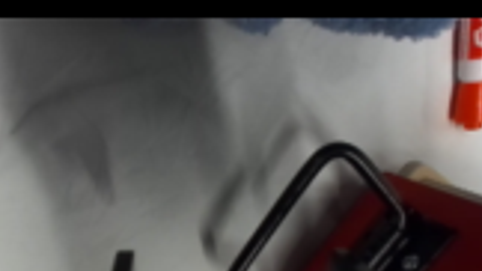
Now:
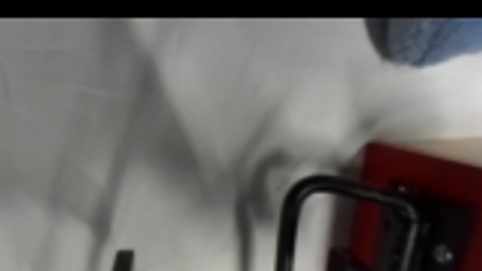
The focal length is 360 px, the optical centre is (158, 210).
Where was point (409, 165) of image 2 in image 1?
moved
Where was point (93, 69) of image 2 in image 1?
out of view
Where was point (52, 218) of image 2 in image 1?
out of view
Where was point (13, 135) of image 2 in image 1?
out of view
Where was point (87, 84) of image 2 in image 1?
out of view
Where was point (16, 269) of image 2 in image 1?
out of view
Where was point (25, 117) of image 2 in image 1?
out of view
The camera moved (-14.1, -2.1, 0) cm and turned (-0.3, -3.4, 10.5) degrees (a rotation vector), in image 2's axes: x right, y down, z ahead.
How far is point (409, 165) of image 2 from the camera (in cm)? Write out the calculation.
Match in image 1: it moved, so can't triangulate
Depth by eye: about 17.0 cm
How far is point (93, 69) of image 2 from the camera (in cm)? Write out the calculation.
Match in image 1: out of view, so can't triangulate
Depth by eye: about 16.5 cm
